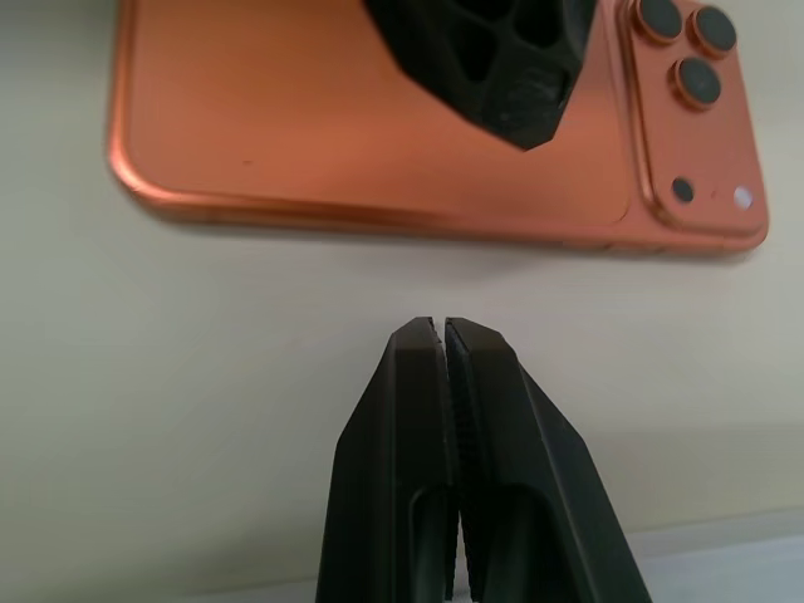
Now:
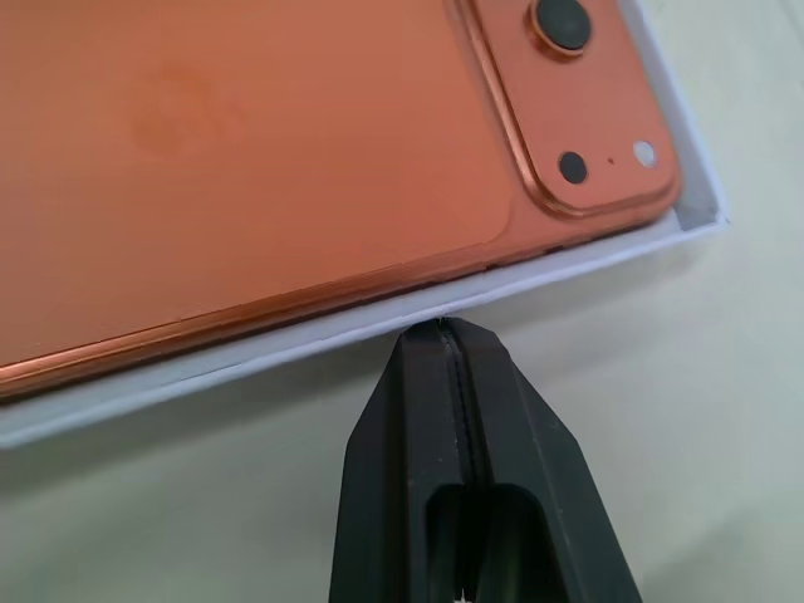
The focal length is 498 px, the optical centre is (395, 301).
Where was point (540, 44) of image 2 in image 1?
moved
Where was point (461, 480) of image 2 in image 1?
on the gripper
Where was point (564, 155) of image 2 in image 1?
moved
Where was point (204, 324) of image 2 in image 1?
moved
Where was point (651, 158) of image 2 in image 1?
moved
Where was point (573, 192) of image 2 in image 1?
moved
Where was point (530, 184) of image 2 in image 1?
moved
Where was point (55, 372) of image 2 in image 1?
moved
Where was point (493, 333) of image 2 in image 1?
on the gripper
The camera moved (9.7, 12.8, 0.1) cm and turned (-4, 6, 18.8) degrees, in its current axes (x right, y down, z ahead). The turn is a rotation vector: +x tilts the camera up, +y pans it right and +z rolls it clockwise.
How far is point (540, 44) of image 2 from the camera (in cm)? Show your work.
In image 1: it moved, so can't triangulate
Depth by eye ≈ 10.5 cm
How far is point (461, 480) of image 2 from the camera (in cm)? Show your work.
In image 1: it moves with the camera, so can't triangulate
Depth by eye ≈ 5.7 cm
